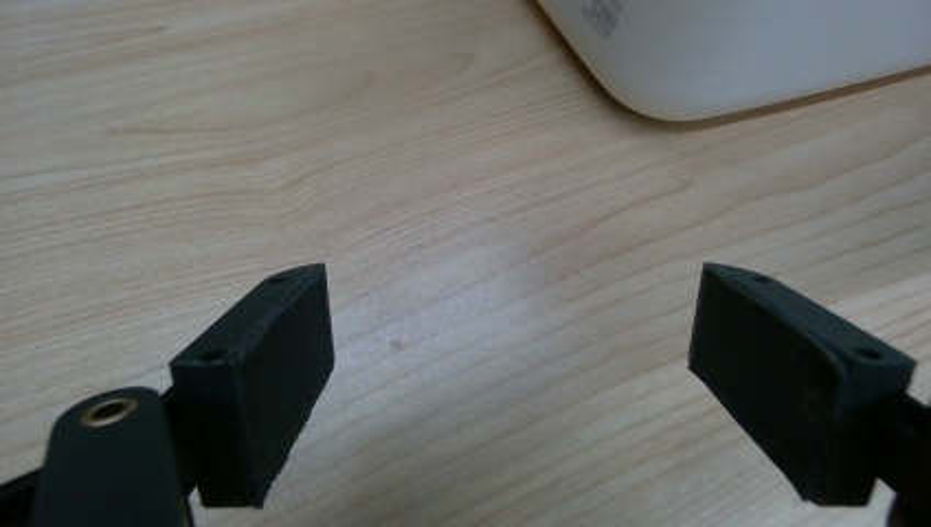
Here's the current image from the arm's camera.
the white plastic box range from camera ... 158 mm.
